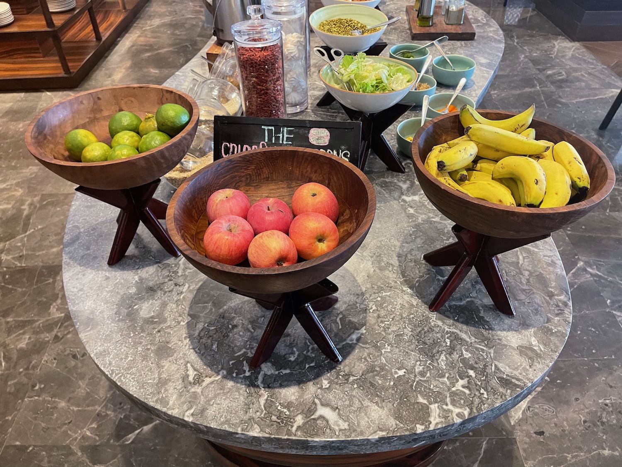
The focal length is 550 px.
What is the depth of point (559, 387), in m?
1.619
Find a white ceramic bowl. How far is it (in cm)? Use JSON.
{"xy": [363, 97], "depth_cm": 122.3}
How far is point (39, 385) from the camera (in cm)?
164.4
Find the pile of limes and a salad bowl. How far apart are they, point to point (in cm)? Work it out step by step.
Pile of limes: pixel (128, 135), depth ≈ 110.1 cm
Salad bowl: pixel (369, 87), depth ≈ 125.9 cm
Offset in the image plane ≈ 52.2 cm
Depth offset = 125.9 − 110.1 = 15.8 cm
Total distance = √(offset in the image plane² + depth offset²) = √(52.2² + 15.8²) = 54.5 cm
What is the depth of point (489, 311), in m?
1.046
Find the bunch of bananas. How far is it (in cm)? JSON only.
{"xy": [509, 164], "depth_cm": 93.1}
